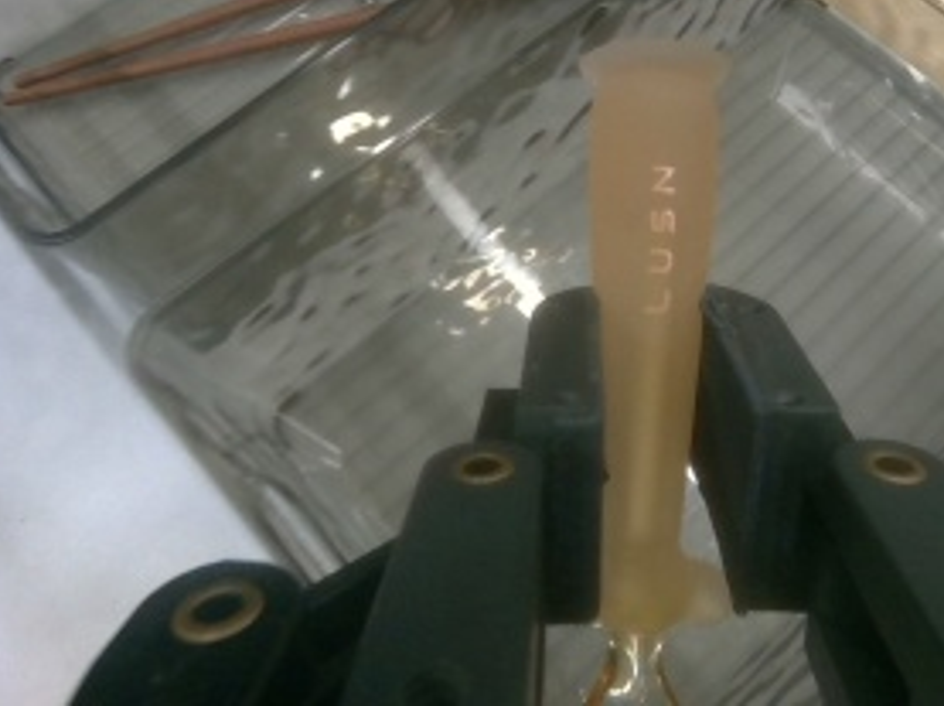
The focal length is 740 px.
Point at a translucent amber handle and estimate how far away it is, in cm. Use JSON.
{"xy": [656, 80], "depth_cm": 8.4}
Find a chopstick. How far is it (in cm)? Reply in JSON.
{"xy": [182, 25], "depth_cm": 28.7}
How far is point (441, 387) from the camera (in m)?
0.234
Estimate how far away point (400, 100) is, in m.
0.207
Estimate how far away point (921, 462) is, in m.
0.069
